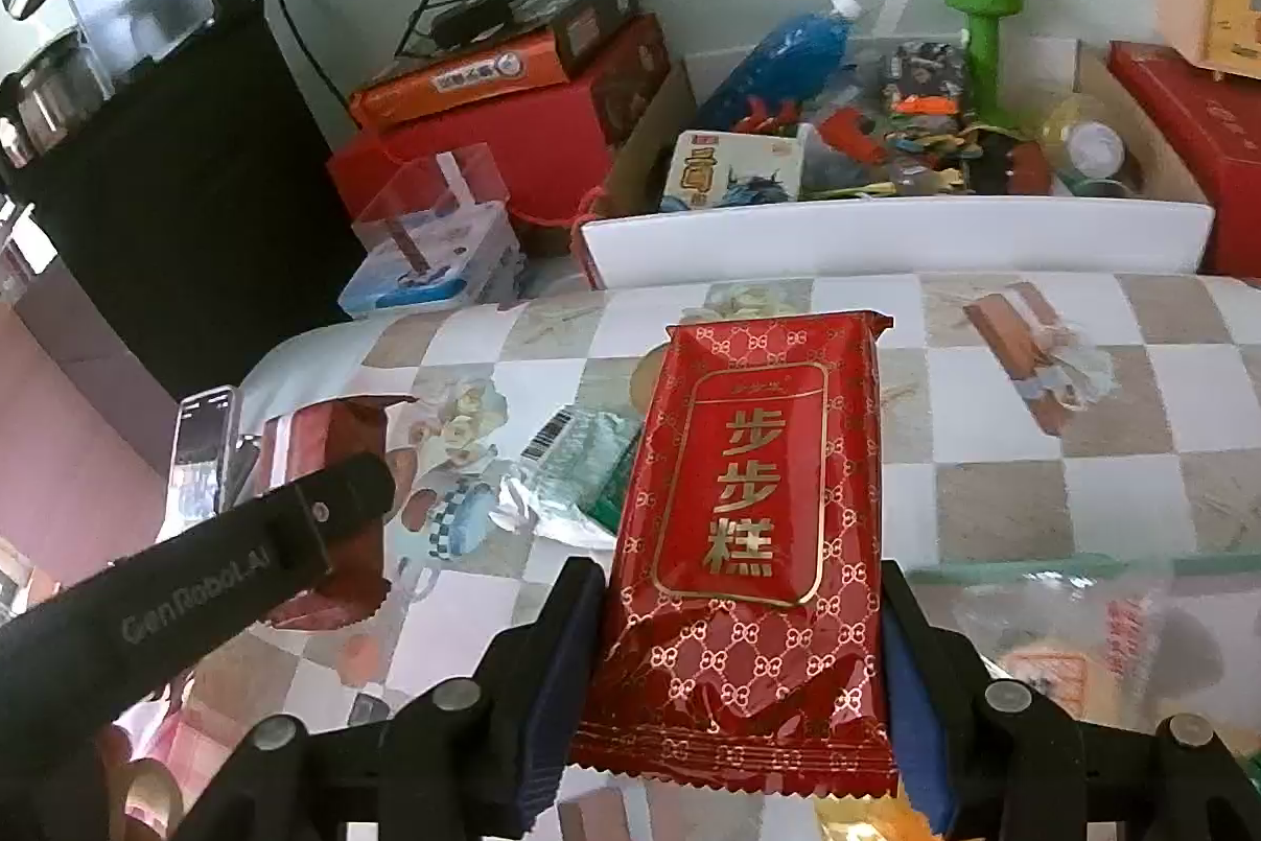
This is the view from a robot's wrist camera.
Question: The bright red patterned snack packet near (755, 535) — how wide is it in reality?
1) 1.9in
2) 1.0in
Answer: 1) 1.9in

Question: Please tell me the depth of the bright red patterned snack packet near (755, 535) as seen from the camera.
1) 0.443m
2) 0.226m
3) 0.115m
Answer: 3) 0.115m

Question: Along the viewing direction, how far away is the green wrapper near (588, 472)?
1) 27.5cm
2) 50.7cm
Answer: 1) 27.5cm

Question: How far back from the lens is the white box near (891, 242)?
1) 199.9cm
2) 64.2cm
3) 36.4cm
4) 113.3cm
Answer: 3) 36.4cm

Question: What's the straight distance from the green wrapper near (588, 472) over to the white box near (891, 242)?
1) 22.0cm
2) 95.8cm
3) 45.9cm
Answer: 1) 22.0cm

